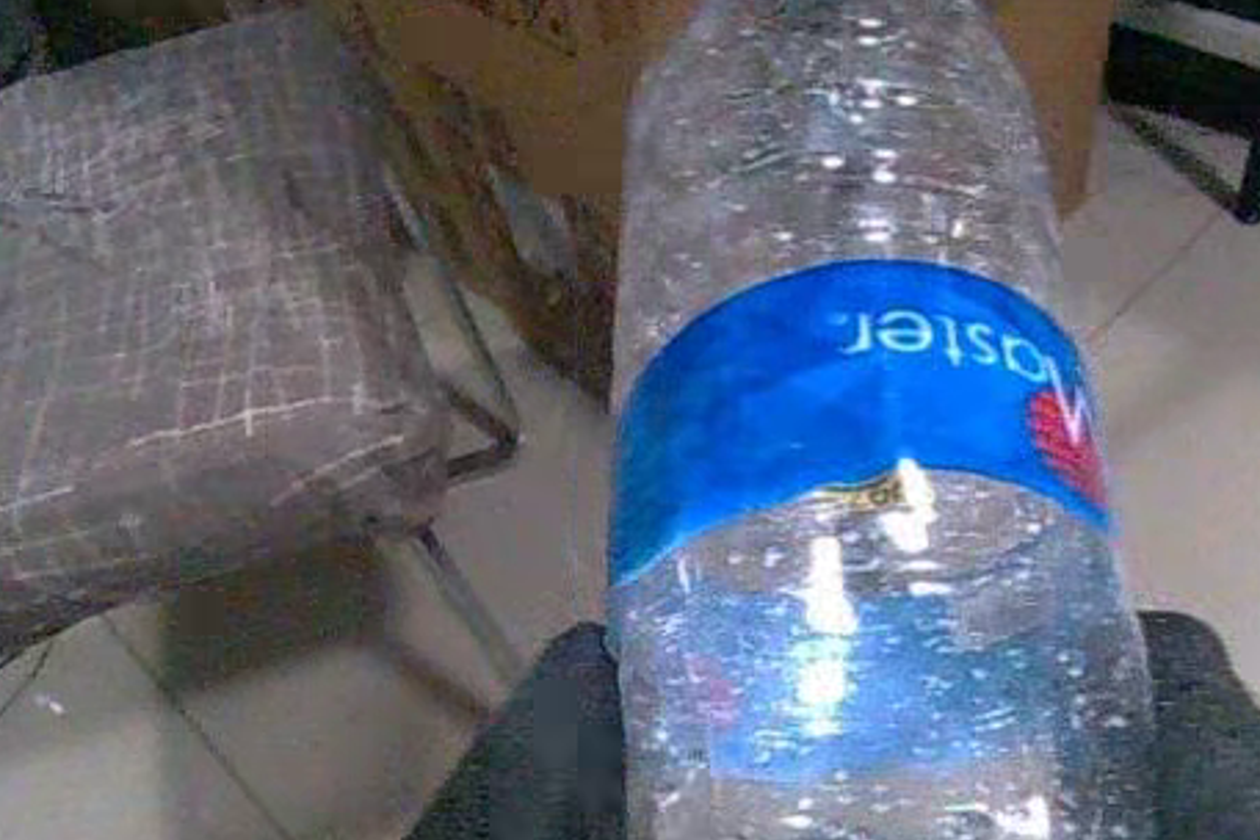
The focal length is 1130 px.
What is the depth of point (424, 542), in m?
0.496
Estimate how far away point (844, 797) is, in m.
0.072
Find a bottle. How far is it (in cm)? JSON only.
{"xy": [871, 620], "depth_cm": 7.6}
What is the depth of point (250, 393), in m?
0.450
